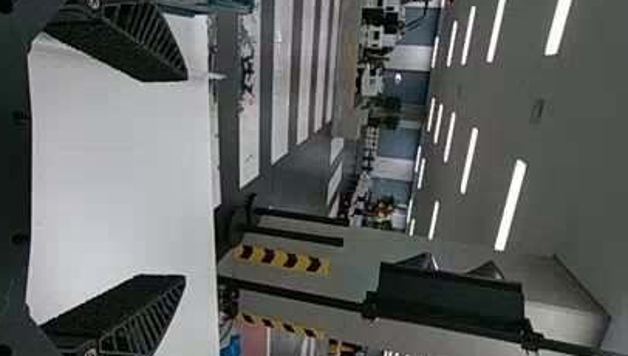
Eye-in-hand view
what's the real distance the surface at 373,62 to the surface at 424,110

6.07 m

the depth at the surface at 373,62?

9.45 m

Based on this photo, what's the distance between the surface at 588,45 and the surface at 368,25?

6.27 m

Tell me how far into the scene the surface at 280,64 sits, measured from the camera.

3.30 m

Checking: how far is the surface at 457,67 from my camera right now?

8.65 m

